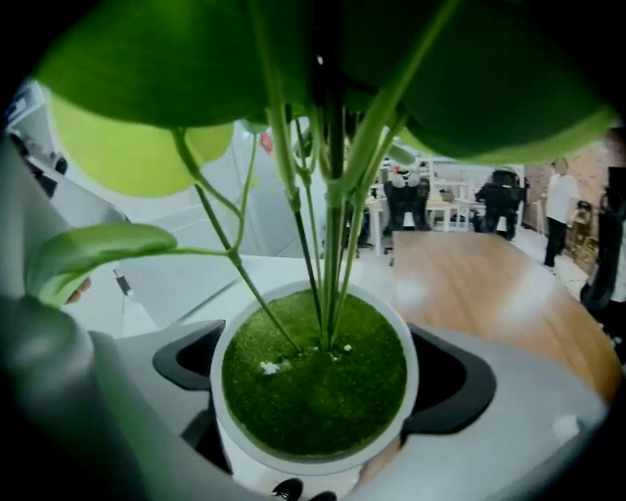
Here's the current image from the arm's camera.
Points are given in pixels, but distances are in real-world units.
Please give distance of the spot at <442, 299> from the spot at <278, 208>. 91.4 cm
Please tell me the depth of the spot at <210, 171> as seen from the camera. 64.4 cm
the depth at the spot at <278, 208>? 91.3 cm
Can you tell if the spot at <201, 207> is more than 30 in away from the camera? no
